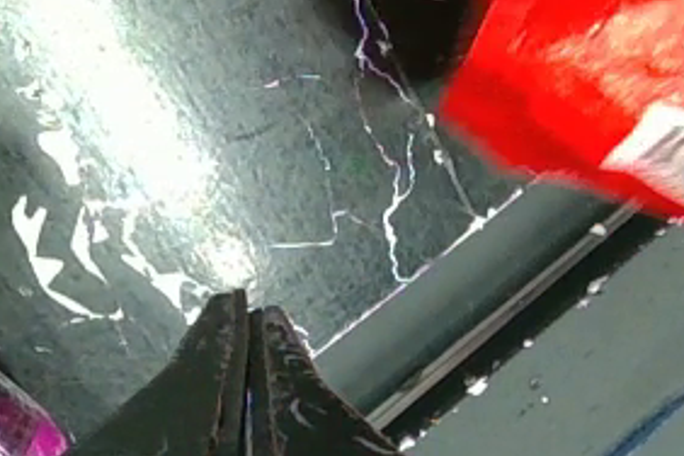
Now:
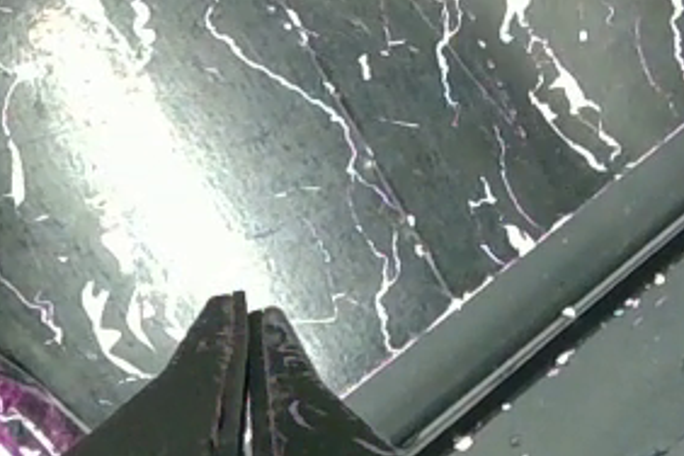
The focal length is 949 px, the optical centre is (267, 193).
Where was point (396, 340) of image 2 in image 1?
[406, 268]
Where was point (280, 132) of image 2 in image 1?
[273, 2]
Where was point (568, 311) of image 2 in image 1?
[597, 228]
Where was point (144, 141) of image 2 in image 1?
[94, 10]
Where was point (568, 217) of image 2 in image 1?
hidden
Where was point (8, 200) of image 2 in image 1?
out of view
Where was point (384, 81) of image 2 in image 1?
out of view
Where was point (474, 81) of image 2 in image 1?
out of view
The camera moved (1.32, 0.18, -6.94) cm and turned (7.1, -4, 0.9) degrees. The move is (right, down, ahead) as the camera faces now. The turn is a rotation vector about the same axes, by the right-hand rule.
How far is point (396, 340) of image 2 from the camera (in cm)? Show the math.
Same point in image 1: (406, 268)
Lens distortion: small
With the camera's turn undone = (406, 268) rotated by (-7.1, 4, -0.9) degrees = (480, 387)
Parallax in x = 480 − 396 = 84 px
Pixels from centre = 480 − 267 = 213 px
Depth = (focal length × move right − pixels from centre × move ahead) ÷ parallax = (949 × 1.32 − 213 × (-6.94)) ÷ 84 = (1252.68 − (-1478.22)) ÷ 84 = 2730.9 ÷ 84 = 32.5 cm
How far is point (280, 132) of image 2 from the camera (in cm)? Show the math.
Same point in image 1: (273, 2)
Lens distortion: small
With the camera's turn undone = (273, 2) rotated by (-7.1, 4, -0.9) degrees = (337, 121)
Parallax in x = 337 − 280 = 57 px
Pixels from centre = 337 − 267 = 70 px
Depth = (focal length × move right − pixels from centre × move ahead) ÷ parallax = (949 × 1.32 − 70 × (-6.94)) ÷ 57 = (1252.68 − (-485.8)) ÷ 57 = 1738.48 ÷ 57 = 30.5 cm
